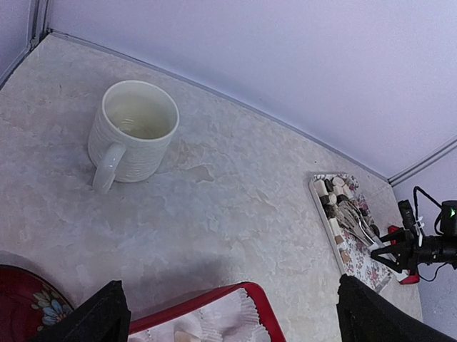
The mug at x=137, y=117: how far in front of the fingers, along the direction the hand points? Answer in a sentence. The forward offset of the mug at x=137, y=117 from the gripper's fingertips along the gripper's pointing direction is 247 mm.
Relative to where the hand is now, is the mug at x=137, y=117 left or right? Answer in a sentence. To reach the mug at x=137, y=117, the hand has to go left.
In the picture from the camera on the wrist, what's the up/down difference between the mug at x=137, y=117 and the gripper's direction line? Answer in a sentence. Measured in the wrist cam image, the mug at x=137, y=117's vertical distance from the end effector's aim line is 15 mm up.
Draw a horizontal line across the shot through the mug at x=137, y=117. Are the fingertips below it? Yes.
